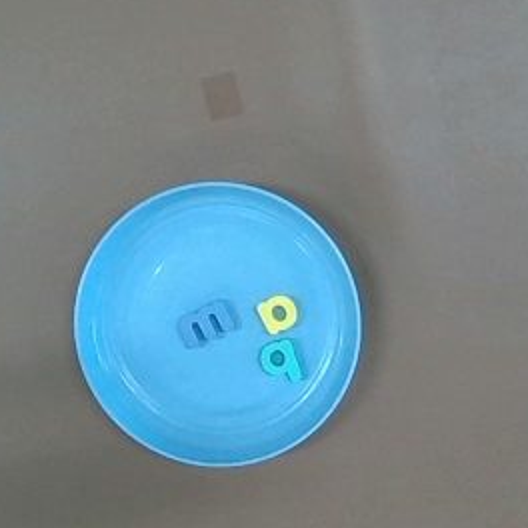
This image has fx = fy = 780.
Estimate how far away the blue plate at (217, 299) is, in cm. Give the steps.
Physical size ≈ 19.7 cm
Edges: (75, 324), (361, 324)
Size in the image = 361 − 75 = 286 px
Depth = focal length × physical size ÷ size in the image = 780 × 19.7 ÷ 286 = 53.7 cm
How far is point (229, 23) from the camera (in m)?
0.53
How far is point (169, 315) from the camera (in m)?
0.55
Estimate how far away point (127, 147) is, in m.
0.55
